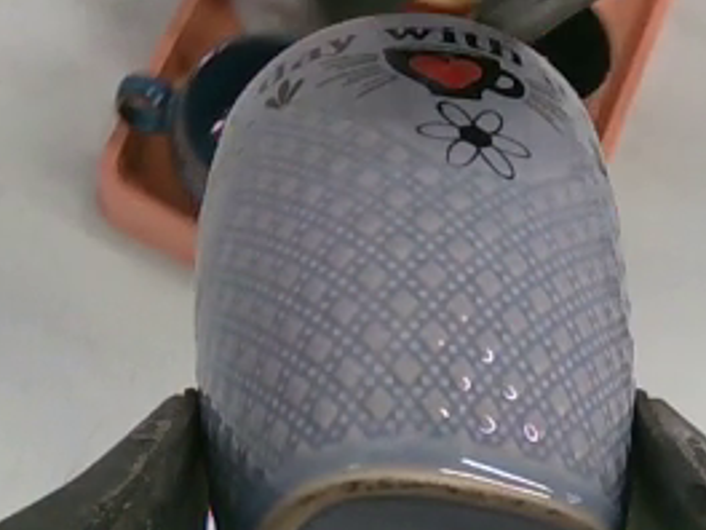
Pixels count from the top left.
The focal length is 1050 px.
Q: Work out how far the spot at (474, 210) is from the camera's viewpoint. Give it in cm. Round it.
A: Roughly 13 cm from the viewpoint.
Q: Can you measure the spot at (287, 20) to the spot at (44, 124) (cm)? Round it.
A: The distance is about 14 cm.
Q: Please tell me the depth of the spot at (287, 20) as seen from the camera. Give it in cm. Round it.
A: Roughly 52 cm.
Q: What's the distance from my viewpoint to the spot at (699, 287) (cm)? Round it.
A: Its depth is about 55 cm.
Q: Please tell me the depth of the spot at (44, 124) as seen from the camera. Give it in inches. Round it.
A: The camera is 22 in from the spot at (44, 124).
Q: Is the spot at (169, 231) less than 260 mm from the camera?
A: no
